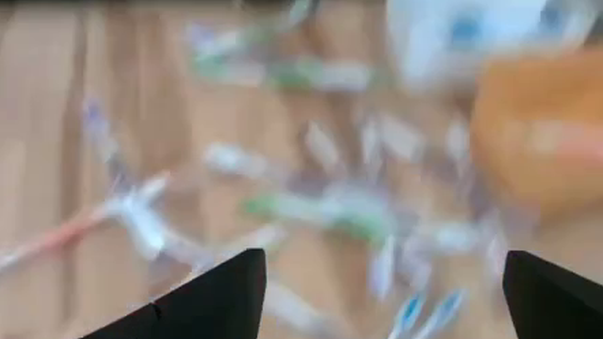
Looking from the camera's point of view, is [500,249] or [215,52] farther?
[215,52]

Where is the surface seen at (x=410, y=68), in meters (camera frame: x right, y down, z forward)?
(0.116, -0.107, 0.467)

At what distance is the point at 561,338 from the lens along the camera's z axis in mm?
77

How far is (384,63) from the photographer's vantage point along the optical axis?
0.49 meters

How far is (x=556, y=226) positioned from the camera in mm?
371

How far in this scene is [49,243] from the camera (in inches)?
13.09

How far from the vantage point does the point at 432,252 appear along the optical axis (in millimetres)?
346

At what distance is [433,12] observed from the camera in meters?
0.51

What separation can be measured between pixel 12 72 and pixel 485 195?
45.2 cm

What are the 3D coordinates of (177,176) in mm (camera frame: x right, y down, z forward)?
(-102, 6, 379)

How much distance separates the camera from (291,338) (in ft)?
0.98

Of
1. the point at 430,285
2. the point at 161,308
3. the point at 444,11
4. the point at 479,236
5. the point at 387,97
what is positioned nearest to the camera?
the point at 161,308

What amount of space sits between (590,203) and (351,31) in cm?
31.7

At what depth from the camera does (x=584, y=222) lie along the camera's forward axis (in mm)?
374

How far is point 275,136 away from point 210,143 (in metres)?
0.06

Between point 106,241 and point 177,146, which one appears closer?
point 106,241

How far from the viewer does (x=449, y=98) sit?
0.47 metres

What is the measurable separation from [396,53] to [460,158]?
15.2cm

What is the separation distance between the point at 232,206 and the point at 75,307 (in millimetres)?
128

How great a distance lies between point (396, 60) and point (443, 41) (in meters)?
0.08

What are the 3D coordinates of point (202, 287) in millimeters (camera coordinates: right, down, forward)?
(-18, 22, 83)

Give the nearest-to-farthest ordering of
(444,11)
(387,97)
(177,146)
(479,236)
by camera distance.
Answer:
(479,236), (177,146), (387,97), (444,11)

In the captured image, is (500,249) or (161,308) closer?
(161,308)
